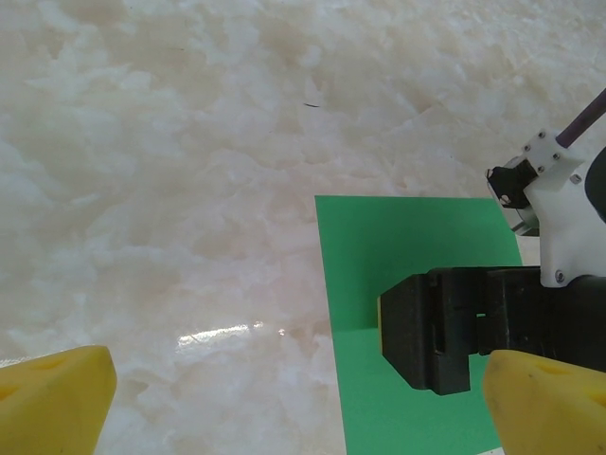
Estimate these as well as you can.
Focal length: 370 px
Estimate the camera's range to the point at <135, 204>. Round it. 22cm.
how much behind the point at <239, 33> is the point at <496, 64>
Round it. 10cm.
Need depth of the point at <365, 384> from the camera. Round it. 24cm.
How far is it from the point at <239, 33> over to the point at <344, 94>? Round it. 9cm.
